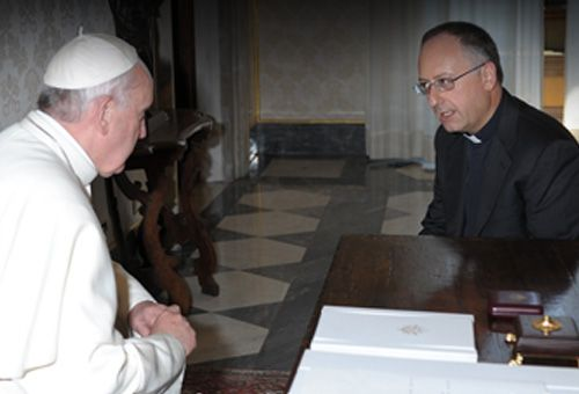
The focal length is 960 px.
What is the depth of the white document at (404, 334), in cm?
190.4
